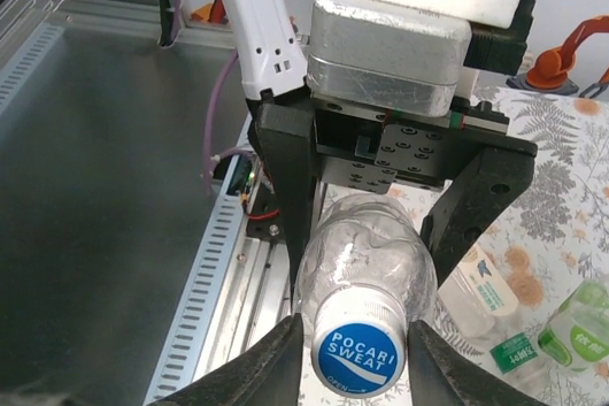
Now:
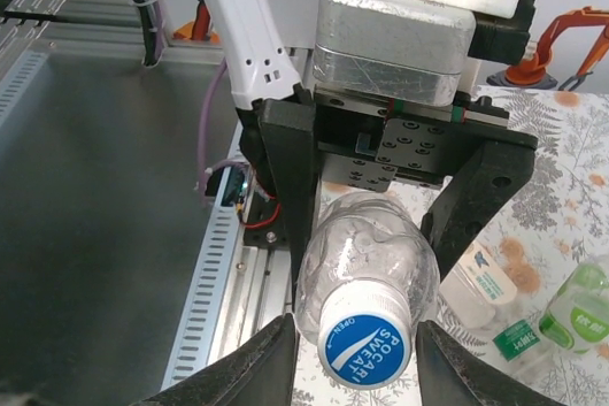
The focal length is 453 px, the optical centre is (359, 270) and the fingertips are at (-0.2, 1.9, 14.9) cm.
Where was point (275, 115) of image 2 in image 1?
[271, 120]
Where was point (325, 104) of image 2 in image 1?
[323, 108]
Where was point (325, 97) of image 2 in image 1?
[323, 101]
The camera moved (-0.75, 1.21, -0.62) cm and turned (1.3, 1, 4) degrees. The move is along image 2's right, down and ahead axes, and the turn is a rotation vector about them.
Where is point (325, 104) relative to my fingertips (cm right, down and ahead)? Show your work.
In image 1: (323, 108)
Lens distortion: small
Corrected for the turn = (323, 108) rotated by (-1.3, -1, -4) degrees = (305, 122)
Shift in x = 305 - 325 = -20 px
Pixels from centre = 305 - 359 = -54 px
Depth = (focal length × move right - pixels from centre × move ahead) / shift = (453 × (-0.75) - (-54) × (-0.62)) / (-20) = (-339.75 - 33.48) / (-20) = -373.23 / (-20) = 18.7 cm
Right of the camera = (x - centre x) × depth / focal length = (325 - 359) × 18.7 / 453 = -1.4 cm
Down from the camera = (y - centre y) × depth / focal length = (104 - 270) × 18.7 / 453 = -6.9 cm
From the fingertips = (right, down, depth) - fingertips = (-1.4, -6.9, 18.7) - (-0.2, 1.9, 14.9) = (-1.2, -8.8, 3.8) cm
Between the fingers? no
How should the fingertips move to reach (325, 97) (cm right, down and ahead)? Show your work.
In image 1: (323, 101)
Lens distortion: small
Corrected for the turn = (323, 101) rotated by (-1.3, -1, -4) degrees = (304, 115)
Shift in x = 304 - 325 = -21 px
Pixels from centre = 304 - 359 = -55 px
Depth = (focal length × move right - pixels from centre × move ahead) / shift = (453 × (-0.75) - (-55) × (-0.62)) / (-21) = (-339.75 - 34.1) / (-21) = -373.85 / (-21) = 17.8 cm
Right of the camera = (x - centre x) × depth / focal length = (325 - 359) × 17.8 / 453 = -1.3 cm
Down from the camera = (y - centre y) × depth / focal length = (97 - 270) × 17.8 / 453 = -6.8 cm
From the fingertips = (right, down, depth) - fingertips = (-1.3, -6.8, 17.8) - (-0.2, 1.9, 14.9) = (-1.1, -8.7, 2.9) cm
Between the fingers? no
